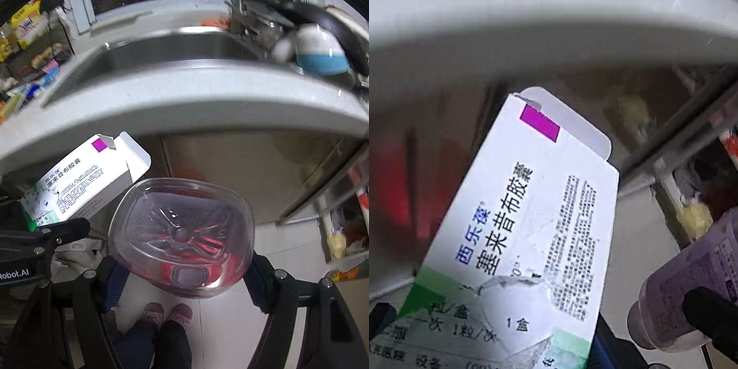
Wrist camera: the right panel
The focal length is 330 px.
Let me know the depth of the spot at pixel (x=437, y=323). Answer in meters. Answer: 0.067m
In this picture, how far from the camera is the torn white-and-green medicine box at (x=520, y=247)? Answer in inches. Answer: 3.4in
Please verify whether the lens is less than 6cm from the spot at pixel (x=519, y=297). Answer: No
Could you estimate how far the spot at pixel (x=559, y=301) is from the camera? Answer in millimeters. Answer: 85mm
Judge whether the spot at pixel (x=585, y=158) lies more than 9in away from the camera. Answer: No
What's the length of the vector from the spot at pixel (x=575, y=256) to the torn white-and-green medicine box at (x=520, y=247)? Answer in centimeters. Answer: 1.8cm
